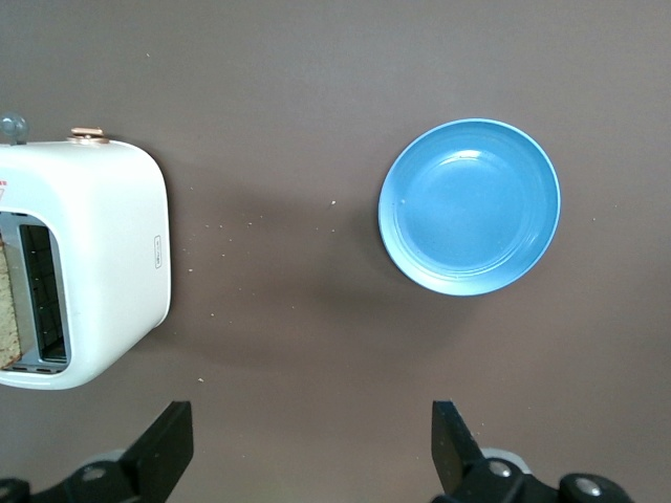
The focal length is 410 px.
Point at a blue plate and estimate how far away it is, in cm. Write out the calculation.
Location: (469, 205)
Endpoints: (377, 207), (560, 207)
Span in pixels = 560 - 377 = 183 px
Physical span ≈ 19.9 cm
Distance = focal length * physical span / span in pixels = 410 * 19.9 / 183 = 44.6 cm
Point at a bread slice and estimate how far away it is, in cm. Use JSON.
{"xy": [9, 309], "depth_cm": 35.3}
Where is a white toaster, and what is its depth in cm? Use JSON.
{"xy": [93, 261], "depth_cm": 34.9}
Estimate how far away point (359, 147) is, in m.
0.460
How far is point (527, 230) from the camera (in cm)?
46.3
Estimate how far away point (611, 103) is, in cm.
43.5
